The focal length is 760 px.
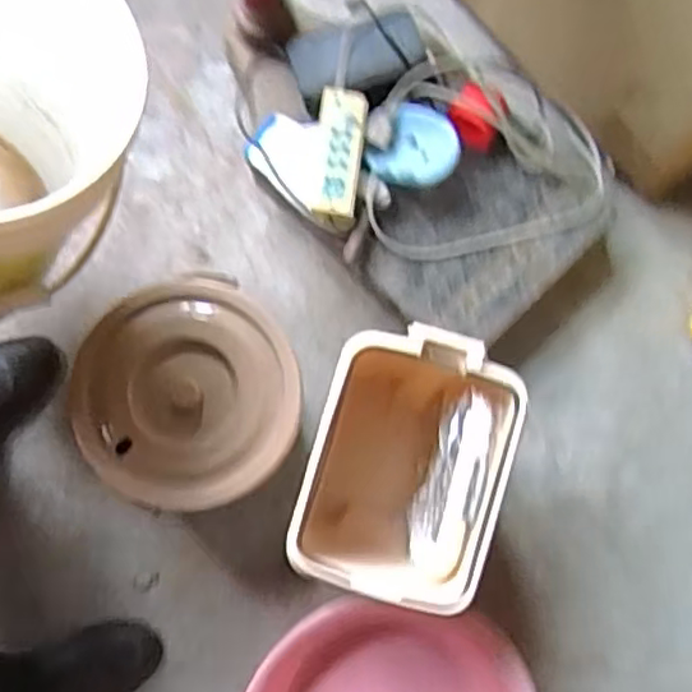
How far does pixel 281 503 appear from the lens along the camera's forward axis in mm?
976

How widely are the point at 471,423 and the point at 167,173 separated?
24.22 inches

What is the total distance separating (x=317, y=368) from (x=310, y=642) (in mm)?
373

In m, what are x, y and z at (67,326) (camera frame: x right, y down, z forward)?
(-0.399, -0.028, 1.095)

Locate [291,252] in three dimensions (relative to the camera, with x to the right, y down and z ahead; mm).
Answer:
(-79, -136, 1103)

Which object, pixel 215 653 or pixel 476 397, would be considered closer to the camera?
pixel 476 397

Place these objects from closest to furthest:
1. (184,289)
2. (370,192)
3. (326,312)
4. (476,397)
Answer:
1. (476,397)
2. (184,289)
3. (370,192)
4. (326,312)

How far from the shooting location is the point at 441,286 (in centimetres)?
98.4

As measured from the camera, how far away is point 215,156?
3.629ft

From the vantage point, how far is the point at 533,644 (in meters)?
1.001

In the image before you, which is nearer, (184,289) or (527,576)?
(184,289)

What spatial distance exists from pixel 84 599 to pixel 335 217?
62.2cm

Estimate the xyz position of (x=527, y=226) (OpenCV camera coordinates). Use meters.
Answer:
(0.237, -0.156, 0.980)

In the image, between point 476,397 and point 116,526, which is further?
point 116,526

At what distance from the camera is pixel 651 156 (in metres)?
1.029

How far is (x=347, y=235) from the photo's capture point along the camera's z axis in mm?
977

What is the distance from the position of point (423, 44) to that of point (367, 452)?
529mm

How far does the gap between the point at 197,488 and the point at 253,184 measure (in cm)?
48.0

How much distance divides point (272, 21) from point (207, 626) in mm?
812

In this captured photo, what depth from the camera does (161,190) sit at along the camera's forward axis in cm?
109.0

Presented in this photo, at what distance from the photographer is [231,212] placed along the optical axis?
1.113 m

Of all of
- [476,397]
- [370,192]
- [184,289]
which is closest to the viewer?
[476,397]

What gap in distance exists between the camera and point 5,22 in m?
0.718
